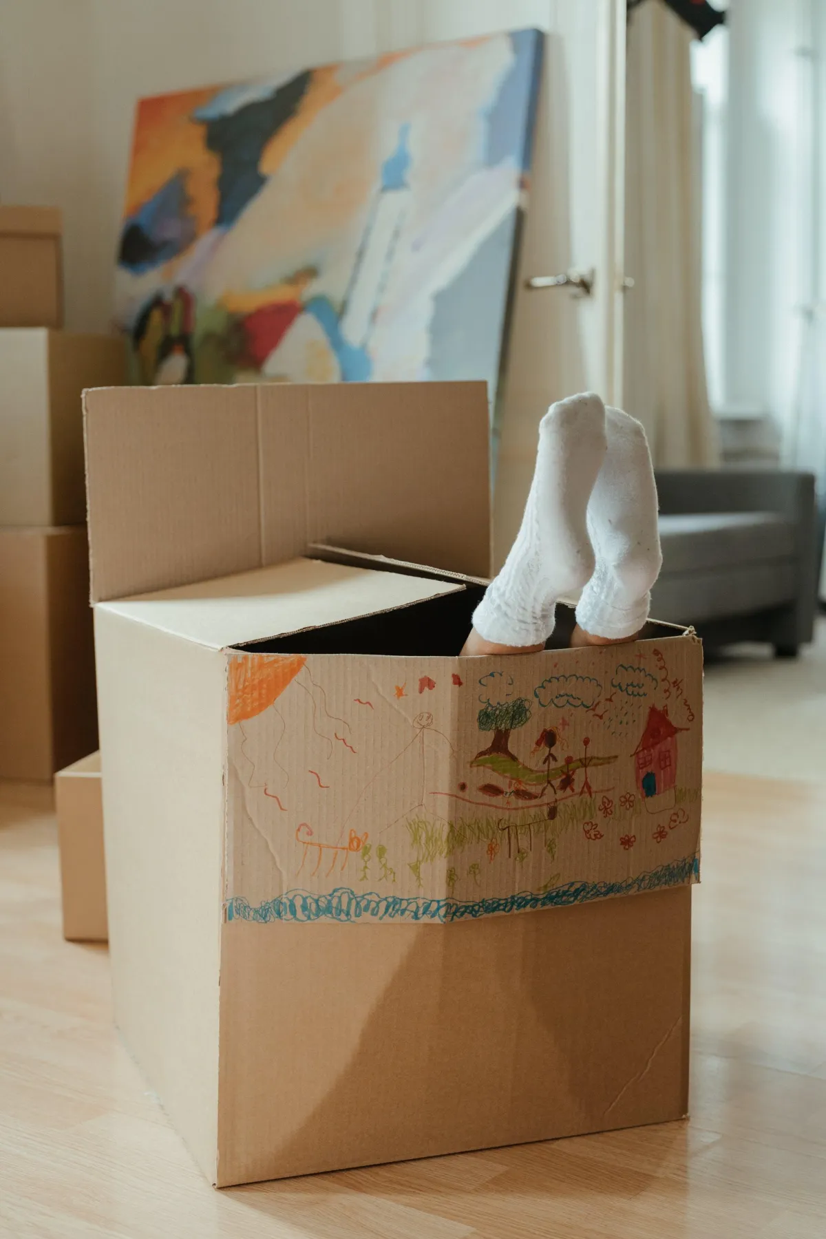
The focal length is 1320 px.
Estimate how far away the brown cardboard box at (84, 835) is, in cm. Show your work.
Edge pixels: (78, 761), (86, 942)
Physical span ≈ 22.9 cm
Apparent span = √((86 − 78)² + (942 − 761)²) = 181 px
Distance from the camera = focal length × physical span / apparent span = 1320 × 22.9 / 181 = 167.0 cm
